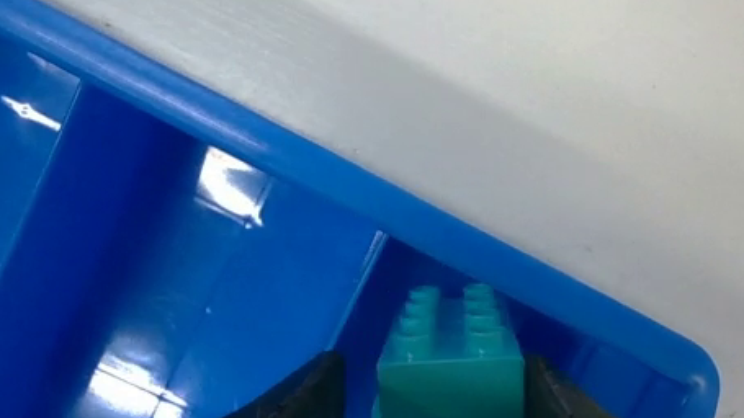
<question>Forward gap along the gripper's pointing direction between gripper tips and the blue tray at (141, 252)? Report lengths in cm. Round it. Tell me briefly.</question>
<answer>7 centimeters in the pointing direction.</answer>
<question>How far to the side of the end effector does the blue tray at (141, 252) lie? Report lengths in cm. Round it. Tell me briefly.</question>
<answer>For the blue tray at (141, 252): 10 centimeters left.</answer>
<question>Find the distance between the teal brick at (450, 369) and the camera. Report lengths in cm. Round it. Tell me briefly.</question>
<answer>Around 14 centimeters.</answer>
